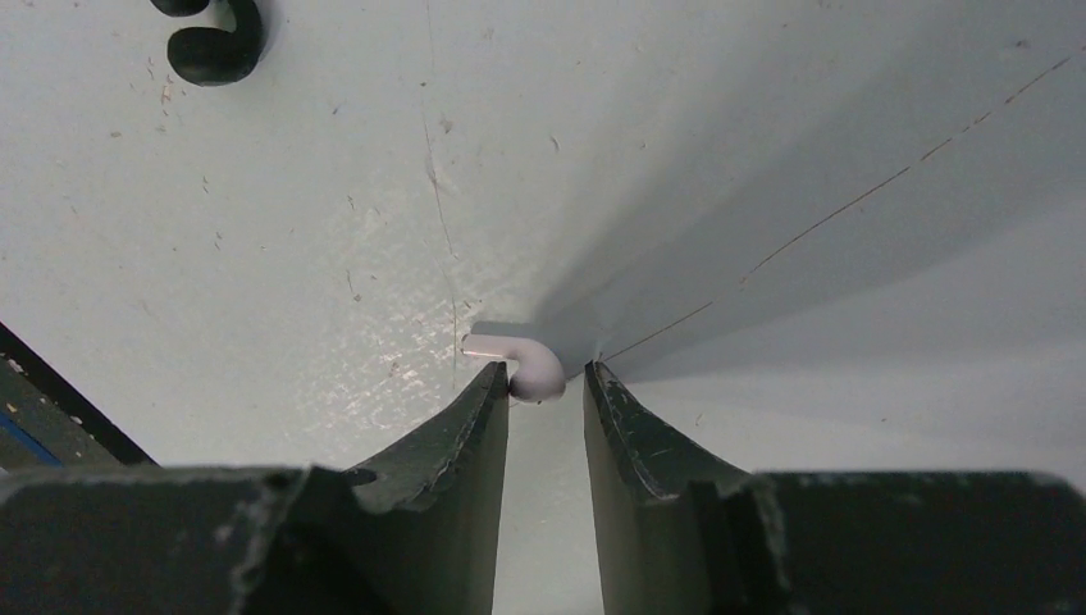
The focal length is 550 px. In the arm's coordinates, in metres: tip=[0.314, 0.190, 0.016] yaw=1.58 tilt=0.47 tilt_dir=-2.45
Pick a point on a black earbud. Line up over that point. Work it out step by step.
Black earbud: at (213, 57)
Going straight down, the gripper lands at: (549, 366)
Offset right in the image: about -0.079 m
Offset up in the image: about 0.077 m
Image right, in the arm's axes = (cos(yaw), sin(yaw)) = (cos(1.58), sin(1.58)) = (-0.009, 1.000)
Image up, in the arm's axes = (-sin(yaw), cos(yaw)) = (-1.000, -0.009)
Move = offset right * image right + offset up * image up = -0.079 * (-0.009, 1.000) + 0.077 * (-1.000, -0.009) = (-0.076, -0.080) m
Target = tip + move = (0.314, 0.190) + (-0.076, -0.080) = (0.238, 0.110) m
Length of the move = sqrt((-0.076)^2 + (-0.080)^2) = 0.110 m
Lined up before moving (within 0.02 m)? 0.110 >= 0.02, so no
